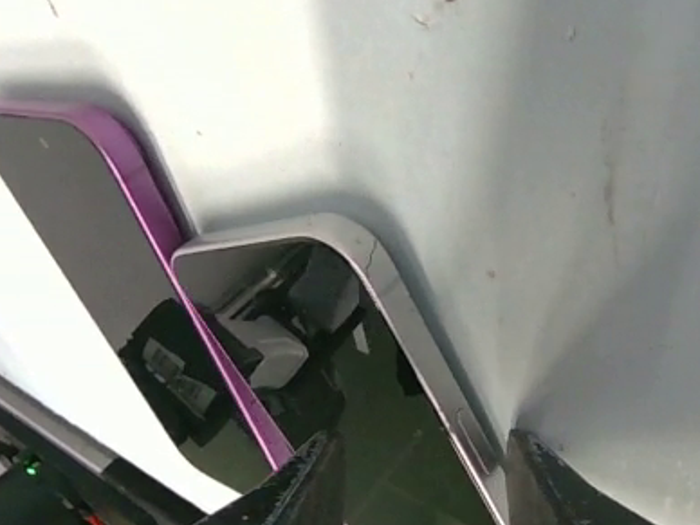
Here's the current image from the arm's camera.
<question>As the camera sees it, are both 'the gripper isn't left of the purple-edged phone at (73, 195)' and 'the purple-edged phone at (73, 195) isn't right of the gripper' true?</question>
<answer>yes</answer>
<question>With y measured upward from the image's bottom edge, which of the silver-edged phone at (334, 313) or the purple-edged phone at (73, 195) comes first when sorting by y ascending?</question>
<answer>the silver-edged phone</answer>
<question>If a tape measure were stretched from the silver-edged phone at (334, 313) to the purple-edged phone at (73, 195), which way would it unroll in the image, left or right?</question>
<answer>left</answer>
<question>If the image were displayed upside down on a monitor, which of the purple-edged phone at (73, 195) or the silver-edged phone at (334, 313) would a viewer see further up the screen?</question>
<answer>the silver-edged phone</answer>
